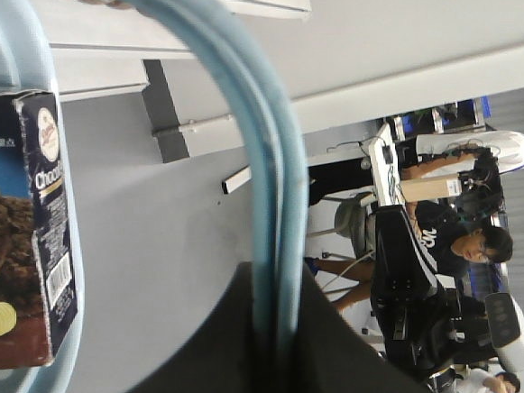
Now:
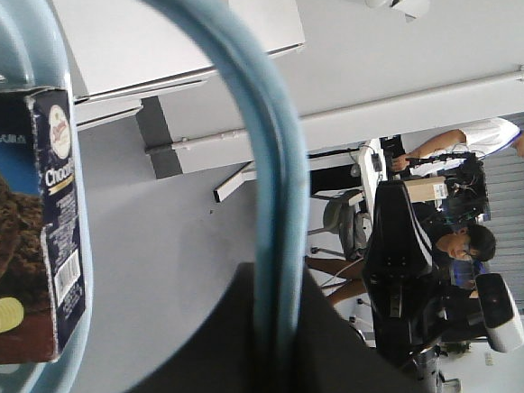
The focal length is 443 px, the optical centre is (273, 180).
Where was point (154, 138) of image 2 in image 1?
[161, 120]
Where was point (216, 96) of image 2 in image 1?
hidden
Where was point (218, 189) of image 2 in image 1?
[227, 181]
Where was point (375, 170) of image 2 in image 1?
[386, 163]
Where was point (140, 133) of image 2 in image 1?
[147, 114]
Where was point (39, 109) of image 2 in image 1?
moved
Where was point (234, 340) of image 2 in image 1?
on the gripper
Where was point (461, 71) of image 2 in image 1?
[472, 43]
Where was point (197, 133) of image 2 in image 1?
[204, 115]
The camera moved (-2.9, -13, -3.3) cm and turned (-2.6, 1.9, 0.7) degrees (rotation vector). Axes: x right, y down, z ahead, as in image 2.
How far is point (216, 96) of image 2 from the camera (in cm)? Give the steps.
In image 1: hidden, so can't triangulate
Depth by eye ≈ 149.0 cm
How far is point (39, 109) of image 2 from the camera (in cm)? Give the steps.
In image 1: it moved, so can't triangulate
Depth by eye ≈ 20.1 cm
